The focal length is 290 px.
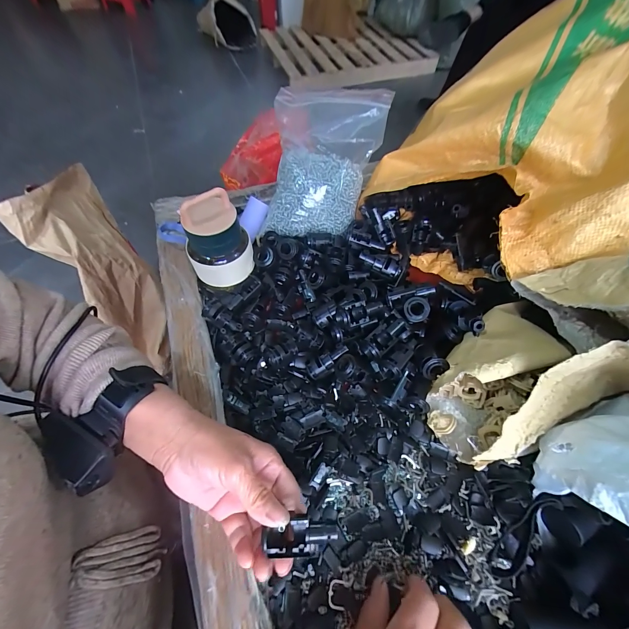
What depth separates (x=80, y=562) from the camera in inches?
9.35

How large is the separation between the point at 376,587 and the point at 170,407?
0.708 ft

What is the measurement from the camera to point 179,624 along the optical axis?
0.995ft

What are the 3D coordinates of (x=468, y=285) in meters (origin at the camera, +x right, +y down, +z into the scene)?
(0.212, -0.040, 0.402)

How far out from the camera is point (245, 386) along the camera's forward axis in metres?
0.325

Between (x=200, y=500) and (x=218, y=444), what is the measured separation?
0.053 meters

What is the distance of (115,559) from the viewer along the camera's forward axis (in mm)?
257

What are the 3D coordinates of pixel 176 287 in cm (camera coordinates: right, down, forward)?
(-18.2, -3.6, 38.6)

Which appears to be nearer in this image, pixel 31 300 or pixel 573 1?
pixel 31 300

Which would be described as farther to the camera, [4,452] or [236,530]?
[236,530]

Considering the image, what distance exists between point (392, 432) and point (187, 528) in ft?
0.692

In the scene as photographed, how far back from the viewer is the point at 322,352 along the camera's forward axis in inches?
12.87

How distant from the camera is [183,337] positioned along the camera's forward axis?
34.9 cm

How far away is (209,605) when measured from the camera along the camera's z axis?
0.231 metres

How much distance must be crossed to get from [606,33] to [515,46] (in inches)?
3.49

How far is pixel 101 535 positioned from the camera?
26.2 cm

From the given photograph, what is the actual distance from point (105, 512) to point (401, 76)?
2928 mm

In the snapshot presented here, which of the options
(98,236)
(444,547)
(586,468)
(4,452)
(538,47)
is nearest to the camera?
(4,452)

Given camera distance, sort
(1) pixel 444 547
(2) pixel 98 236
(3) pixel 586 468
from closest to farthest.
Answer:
(3) pixel 586 468 → (1) pixel 444 547 → (2) pixel 98 236

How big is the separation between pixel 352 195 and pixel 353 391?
0.841 ft

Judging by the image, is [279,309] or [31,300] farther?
[279,309]

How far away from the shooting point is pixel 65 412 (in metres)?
0.236

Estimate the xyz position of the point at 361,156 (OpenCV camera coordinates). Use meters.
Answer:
(0.064, -0.215, 0.395)
